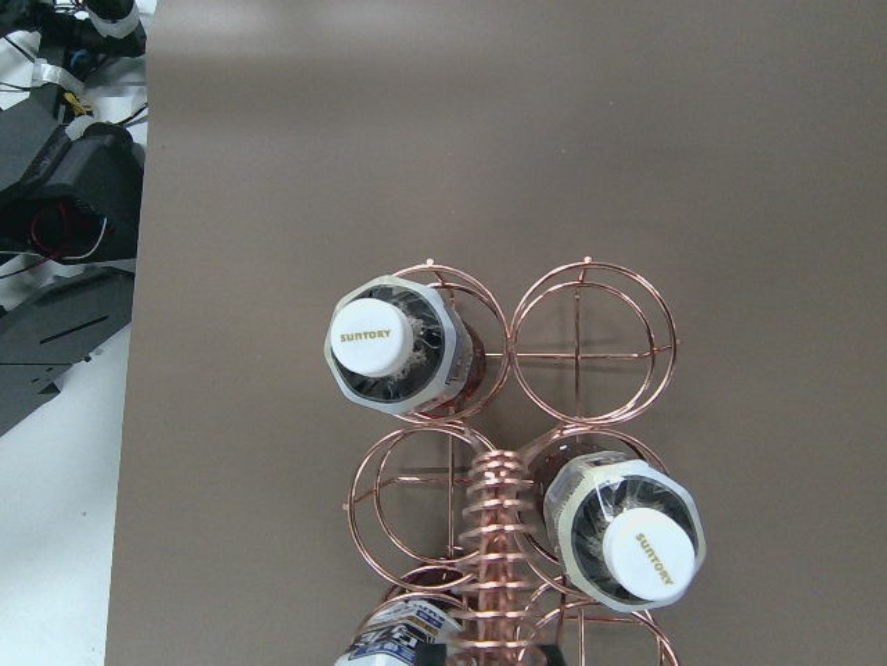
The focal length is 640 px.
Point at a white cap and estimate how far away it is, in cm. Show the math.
Pixel: (370, 333)
Endpoints: (330, 337), (412, 337)
Size in pixels = 412 − 330 = 82 px
Real size ≈ 3.3 cm
Depth = focal length × real size ÷ size in pixels = 640 × 3.3 ÷ 82 = 25.8 cm
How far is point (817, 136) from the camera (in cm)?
45.5
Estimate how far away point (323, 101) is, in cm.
47.8
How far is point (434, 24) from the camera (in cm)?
47.7
